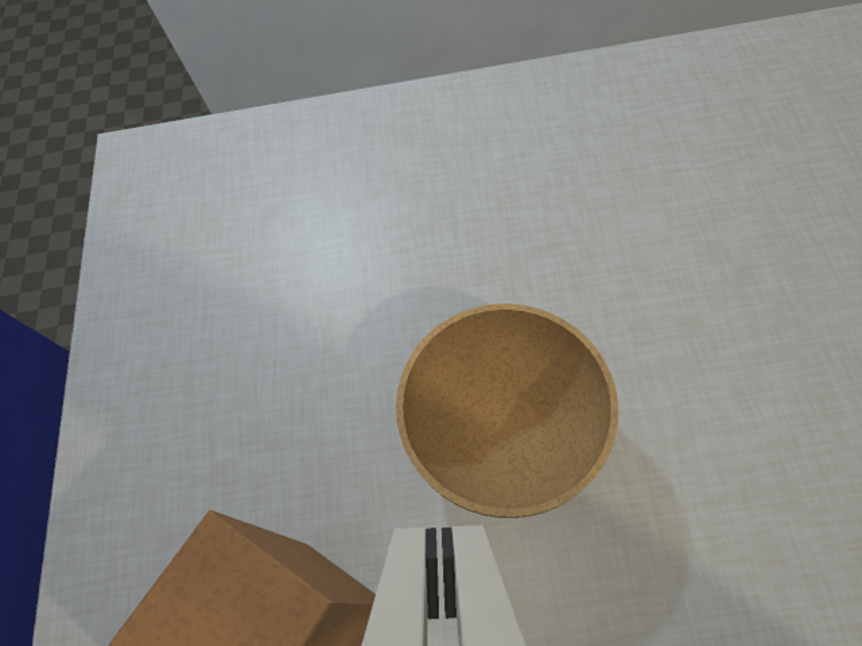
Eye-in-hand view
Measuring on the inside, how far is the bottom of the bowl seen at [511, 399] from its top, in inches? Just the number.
2.1

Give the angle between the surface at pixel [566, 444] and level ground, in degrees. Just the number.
49

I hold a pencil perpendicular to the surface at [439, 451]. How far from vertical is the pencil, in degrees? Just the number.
54

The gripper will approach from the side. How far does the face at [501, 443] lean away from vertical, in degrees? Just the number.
90

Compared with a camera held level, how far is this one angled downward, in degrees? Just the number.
65

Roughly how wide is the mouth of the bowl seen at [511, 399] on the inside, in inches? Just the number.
3.8

